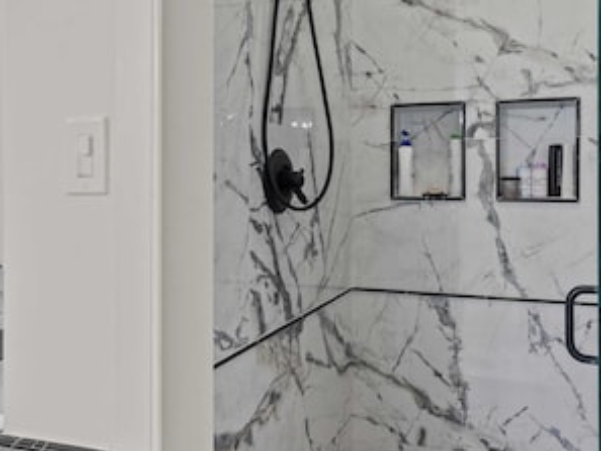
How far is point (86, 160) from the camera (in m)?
0.938
